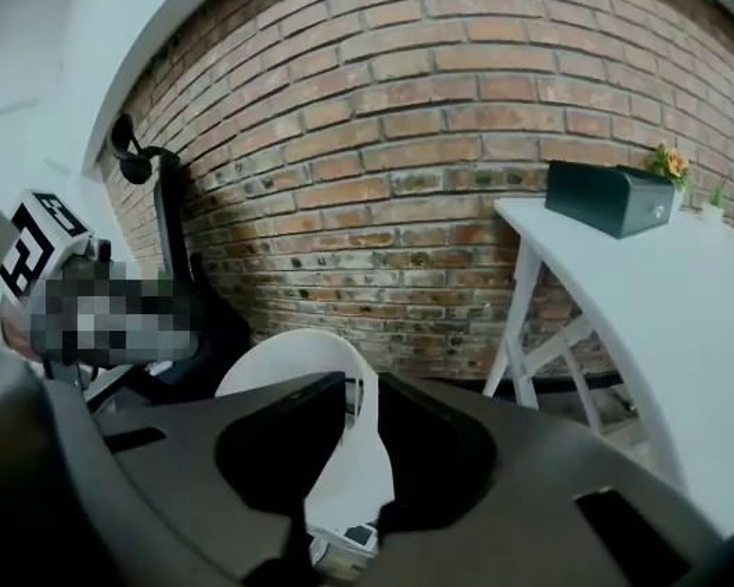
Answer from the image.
How far does the camera sit from the point at [371, 141] (meters)? Digits only.

0.360

When you look at this photo, can you tell me which of the two, the point at [495, 200] or the point at [261, 236], is positioned farther away from the camera that took it?

point at [261, 236]

Can you tell how far the point at [500, 187] is from the camera (meters)? Digits only.

0.348

Can you tell me whether the point at [373, 308] or the point at [468, 187] is closer to the camera?

point at [468, 187]

distance from camera to the point at [536, 173] (meters)? Digits only.

0.309

Work out how far the point at [371, 141] is from the point at [536, 173]. Answer in meters. Digits only.

0.339

